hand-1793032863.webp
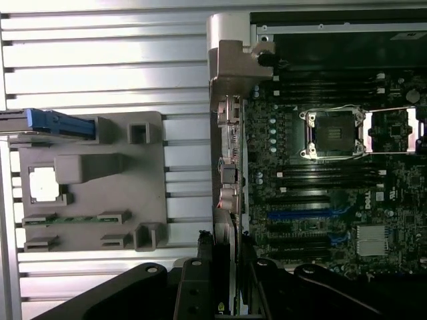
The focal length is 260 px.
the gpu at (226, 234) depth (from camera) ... 14.1 cm
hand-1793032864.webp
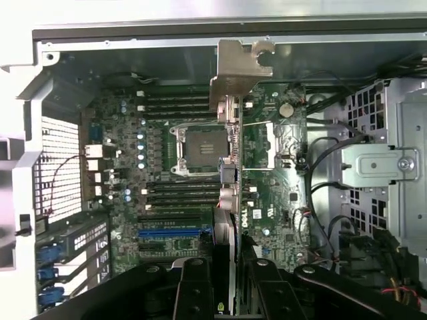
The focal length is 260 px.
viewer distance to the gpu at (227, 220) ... 14.5 cm
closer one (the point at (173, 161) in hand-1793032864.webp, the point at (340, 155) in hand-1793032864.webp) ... the point at (340, 155) in hand-1793032864.webp
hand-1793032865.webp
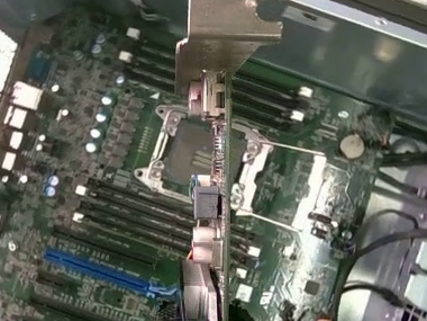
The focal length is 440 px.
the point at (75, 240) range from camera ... 35.2 cm
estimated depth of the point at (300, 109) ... 36.7 cm
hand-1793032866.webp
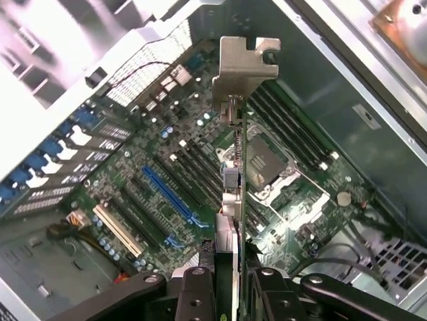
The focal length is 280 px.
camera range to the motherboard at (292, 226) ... 32.3 cm
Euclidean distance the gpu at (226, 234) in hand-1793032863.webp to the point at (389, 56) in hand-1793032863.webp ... 32.7 cm
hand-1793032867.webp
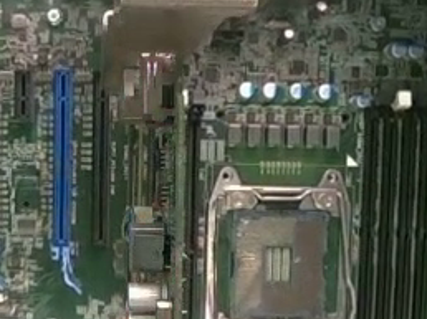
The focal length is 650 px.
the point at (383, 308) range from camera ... 36.3 cm
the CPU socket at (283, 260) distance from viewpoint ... 35.6 cm
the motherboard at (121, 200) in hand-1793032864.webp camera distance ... 37.4 cm
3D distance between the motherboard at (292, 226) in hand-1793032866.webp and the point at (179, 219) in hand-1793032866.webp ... 14.7 cm
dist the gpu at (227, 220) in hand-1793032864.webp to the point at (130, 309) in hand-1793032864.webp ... 7.0 cm
